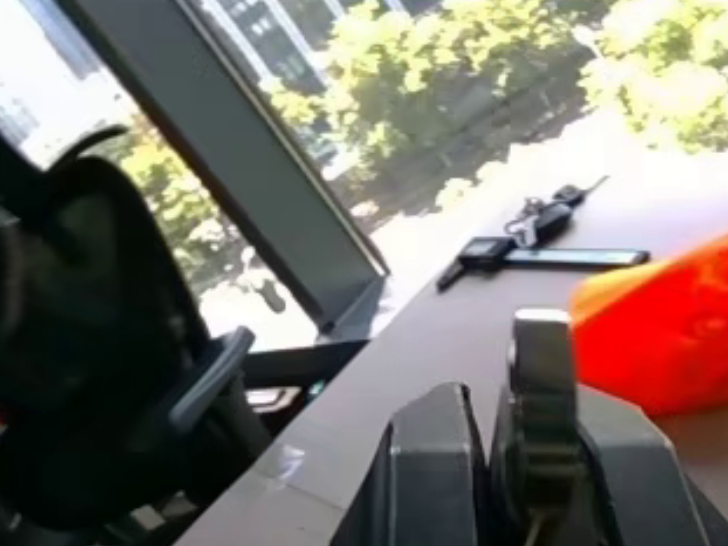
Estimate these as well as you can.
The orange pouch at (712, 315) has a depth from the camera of 18.3 inches.
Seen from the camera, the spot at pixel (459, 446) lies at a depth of 3.2 inches.
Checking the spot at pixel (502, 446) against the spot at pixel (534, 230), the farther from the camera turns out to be the spot at pixel (534, 230).
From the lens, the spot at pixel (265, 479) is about 30.8 inches away.
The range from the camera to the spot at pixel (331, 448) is 29.7 inches.
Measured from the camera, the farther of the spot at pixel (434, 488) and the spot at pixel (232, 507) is the spot at pixel (232, 507).
